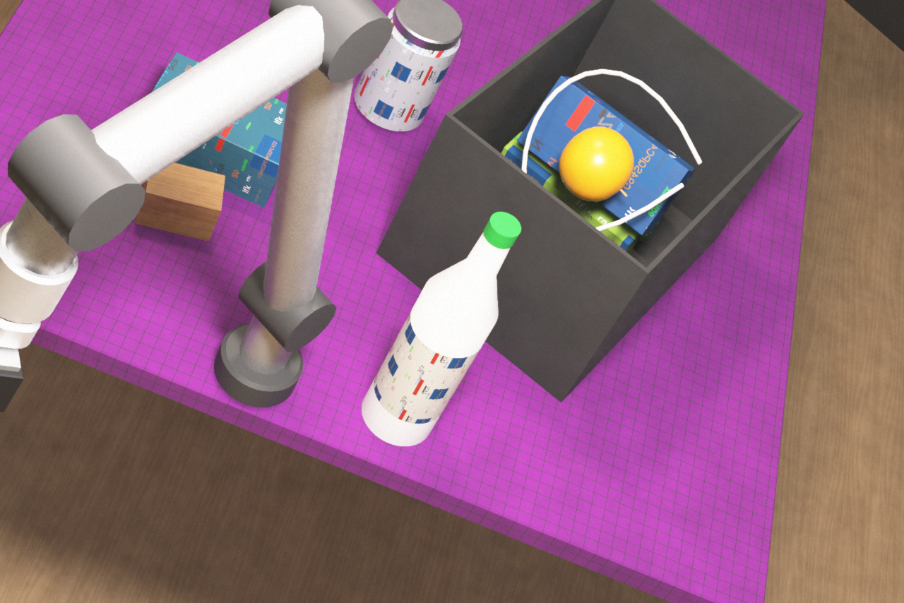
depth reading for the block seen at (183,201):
1.9 meters
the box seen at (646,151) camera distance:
2.0 meters
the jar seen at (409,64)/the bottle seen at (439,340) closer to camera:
the bottle
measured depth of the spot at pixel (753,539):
1.9 meters
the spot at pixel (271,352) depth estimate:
1.8 meters
